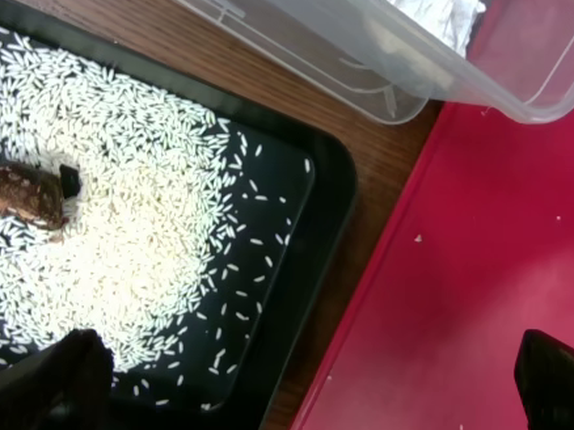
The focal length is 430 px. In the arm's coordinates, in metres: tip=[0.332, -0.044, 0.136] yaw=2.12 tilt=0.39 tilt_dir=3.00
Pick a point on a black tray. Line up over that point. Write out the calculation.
Black tray: at (320, 195)
Spot straight below the gripper: (244, 222)
Gap right in the image ≈ 0.040 m
Gap up in the image ≈ 0.014 m
Image right, in the arm's axes = (cos(yaw), sin(yaw)) = (cos(2.12), sin(2.12)) = (-0.522, 0.853)
Image up, in the arm's axes = (-sin(yaw), cos(yaw)) = (-0.853, -0.522)
Move = gap right × image right + gap up × image up = 0.040 × (-0.522, 0.853) + 0.014 × (-0.853, -0.522) = (-0.033, 0.027) m
Target = tip + move = (0.332, -0.044) + (-0.033, 0.027) = (0.299, -0.017) m
Distance to move = √((-0.033)² + 0.027²) = 0.043 m
Already lined up (within 0.02 m)? 0.043 ≥ 0.02, so no
